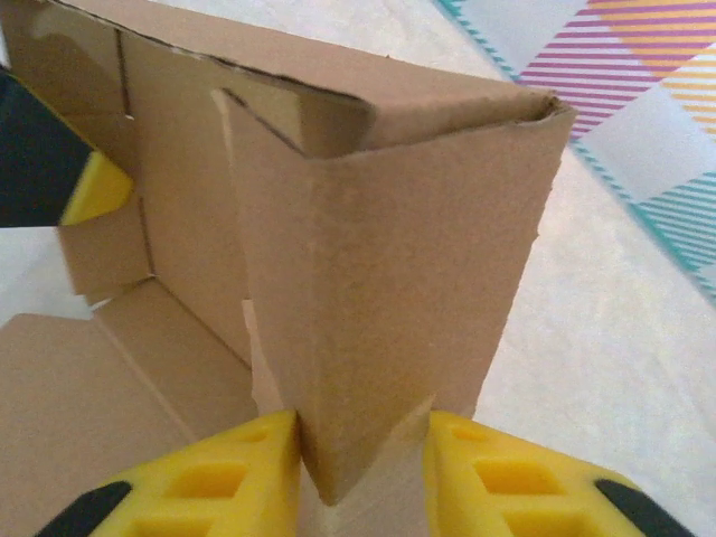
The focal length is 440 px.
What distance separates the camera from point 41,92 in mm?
182

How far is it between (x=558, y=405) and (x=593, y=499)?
0.323 meters

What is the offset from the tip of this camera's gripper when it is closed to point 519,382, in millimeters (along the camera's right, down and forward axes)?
(128, 52, 248)

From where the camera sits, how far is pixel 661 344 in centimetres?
38.7

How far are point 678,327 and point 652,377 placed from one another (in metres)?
0.060

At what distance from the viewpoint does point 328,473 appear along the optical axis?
8.3 cm

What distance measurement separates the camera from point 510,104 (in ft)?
0.216

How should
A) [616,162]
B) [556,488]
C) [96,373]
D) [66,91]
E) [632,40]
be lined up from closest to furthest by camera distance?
[556,488]
[66,91]
[96,373]
[632,40]
[616,162]

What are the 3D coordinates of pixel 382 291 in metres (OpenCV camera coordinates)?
(0.004, 0.003, 0.066)

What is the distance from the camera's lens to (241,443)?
77mm

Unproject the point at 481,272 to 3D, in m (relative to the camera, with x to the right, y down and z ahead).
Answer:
(0.024, 0.000, 0.081)

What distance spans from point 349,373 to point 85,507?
0.134 feet

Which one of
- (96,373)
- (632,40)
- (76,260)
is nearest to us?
(76,260)

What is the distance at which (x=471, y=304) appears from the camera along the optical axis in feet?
0.278

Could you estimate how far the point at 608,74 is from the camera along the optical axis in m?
0.375

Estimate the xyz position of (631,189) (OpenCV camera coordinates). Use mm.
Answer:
(273, -79, 426)

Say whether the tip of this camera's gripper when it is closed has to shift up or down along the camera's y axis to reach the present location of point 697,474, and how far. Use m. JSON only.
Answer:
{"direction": "down", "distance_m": 0.135}

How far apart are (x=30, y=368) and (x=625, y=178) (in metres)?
0.498

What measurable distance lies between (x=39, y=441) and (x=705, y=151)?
50.6cm

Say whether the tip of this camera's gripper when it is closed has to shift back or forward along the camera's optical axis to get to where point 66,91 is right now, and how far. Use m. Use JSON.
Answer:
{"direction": "forward", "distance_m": 0.091}

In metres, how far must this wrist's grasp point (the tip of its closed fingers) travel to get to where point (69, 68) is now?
0.189

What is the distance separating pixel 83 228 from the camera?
0.686 feet

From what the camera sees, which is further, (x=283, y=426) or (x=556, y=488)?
(x=283, y=426)

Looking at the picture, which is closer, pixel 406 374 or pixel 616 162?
pixel 406 374

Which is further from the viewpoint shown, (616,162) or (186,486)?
(616,162)

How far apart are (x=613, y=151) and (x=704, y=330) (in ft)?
0.613

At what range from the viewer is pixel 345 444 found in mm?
80
